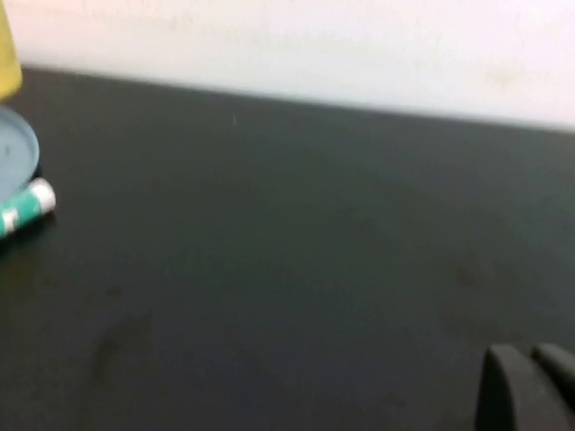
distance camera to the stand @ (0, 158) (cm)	41
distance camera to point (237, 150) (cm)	48
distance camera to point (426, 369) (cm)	35
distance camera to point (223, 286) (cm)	37
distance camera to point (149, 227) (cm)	40
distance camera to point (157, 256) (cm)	38
